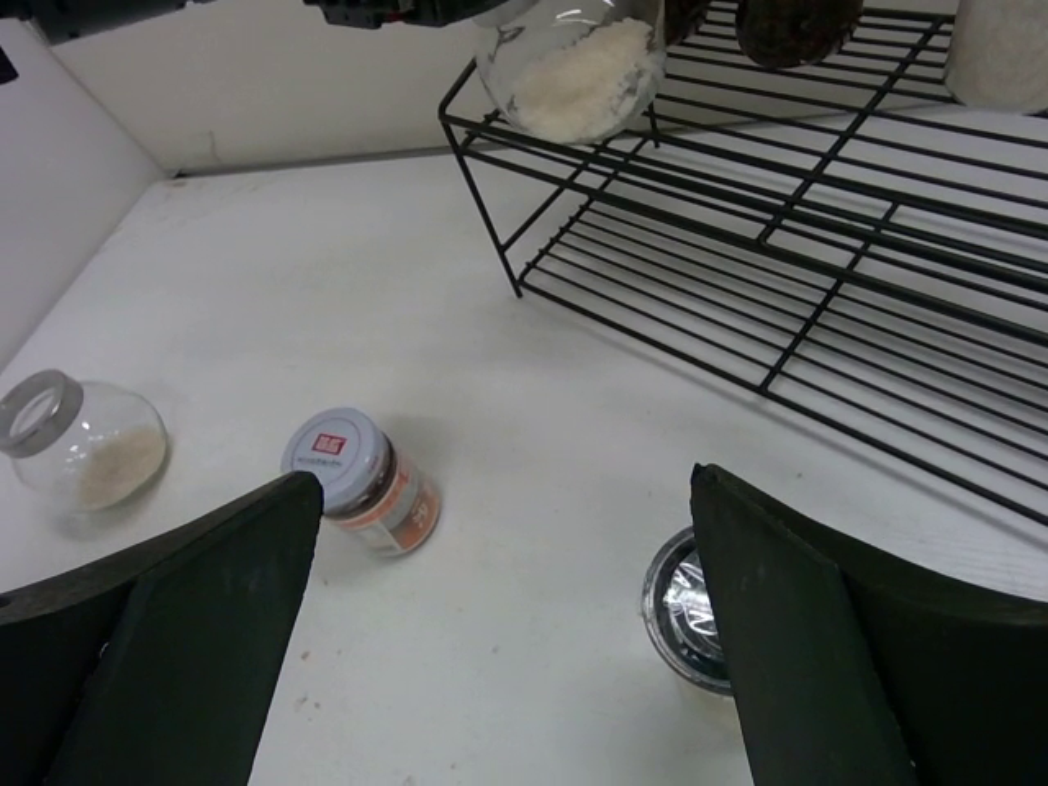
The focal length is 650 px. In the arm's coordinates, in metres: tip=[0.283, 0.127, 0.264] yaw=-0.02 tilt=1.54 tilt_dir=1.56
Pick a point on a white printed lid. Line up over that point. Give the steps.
White printed lid: at (336, 446)
Going straight down, the gripper lands at: (663, 710)
Gap right in the image ~ -0.154 m
Gap up in the image ~ 0.131 m
Image right, in the arm's axes = (cos(yaw), sin(yaw)) = (cos(-0.02), sin(-0.02)) = (1.000, -0.020)
Image up, in the arm's axes = (-sin(yaw), cos(yaw)) = (0.020, 1.000)
Move = gap right * image right + gap up * image up = -0.154 * (1.000, -0.020) + 0.131 * (0.020, 1.000) = (-0.151, 0.134) m
New position = tip + move = (0.283, 0.127) + (-0.151, 0.134) = (0.132, 0.261) m
Distance to move = sqrt((-0.151)**2 + 0.134**2) = 0.202 m
Lined up before moving (within 0.02 m)? 0.202 >= 0.02, so no
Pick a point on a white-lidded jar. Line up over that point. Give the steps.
White-lidded jar: at (380, 498)
Going straight down, the gripper lands at: (663, 710)
Gap right in the image ~ -0.137 m
Gap up in the image ~ 0.110 m
Image right, in the arm's axes = (cos(yaw), sin(yaw)) = (cos(-0.02), sin(-0.02)) = (1.000, -0.020)
Image up, in the arm's axes = (-sin(yaw), cos(yaw)) = (0.020, 1.000)
Move = gap right * image right + gap up * image up = -0.137 * (1.000, -0.020) + 0.110 * (0.020, 1.000) = (-0.135, 0.113) m
New position = tip + move = (0.283, 0.127) + (-0.135, 0.113) = (0.148, 0.240) m
Distance to move = sqrt((-0.135)**2 + 0.113**2) = 0.176 m
Lined up before moving (within 0.02 m)? 0.176 >= 0.02, so no
